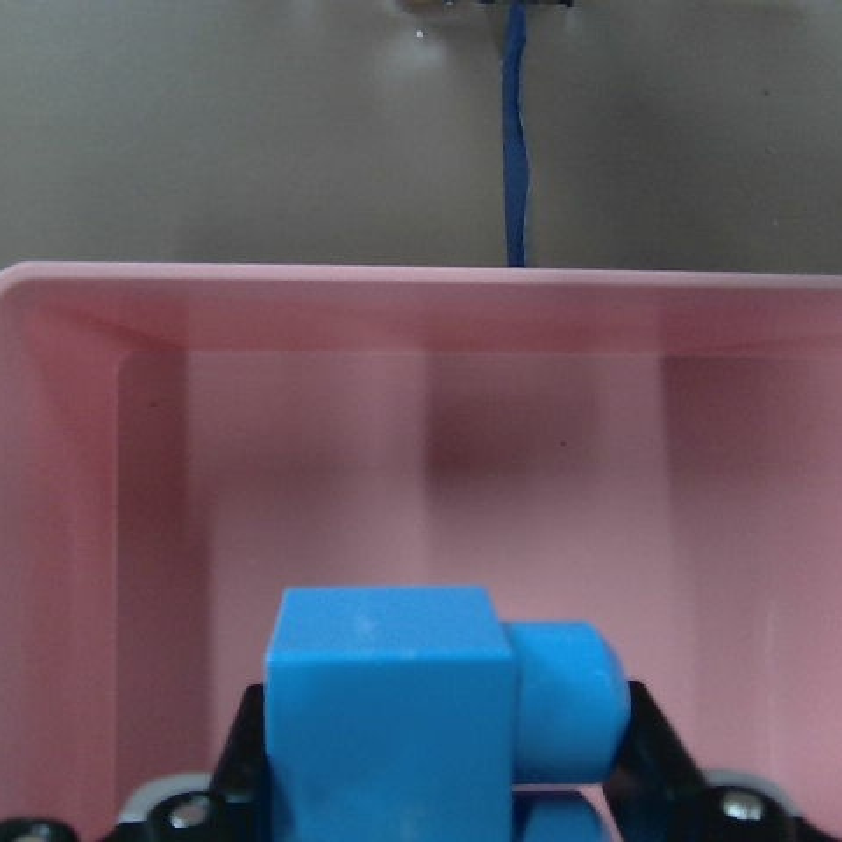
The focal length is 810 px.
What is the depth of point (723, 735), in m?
0.319
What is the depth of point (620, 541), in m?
0.315
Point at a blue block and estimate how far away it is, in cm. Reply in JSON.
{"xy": [388, 679], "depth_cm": 12.1}
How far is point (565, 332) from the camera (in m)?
0.276
